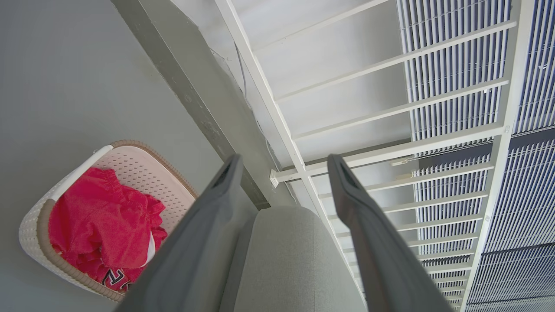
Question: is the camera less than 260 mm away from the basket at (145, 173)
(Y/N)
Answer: N.

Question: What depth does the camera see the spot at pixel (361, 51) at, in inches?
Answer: 34.4

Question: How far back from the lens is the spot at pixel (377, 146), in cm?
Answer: 107.8

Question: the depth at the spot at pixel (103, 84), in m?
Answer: 0.465

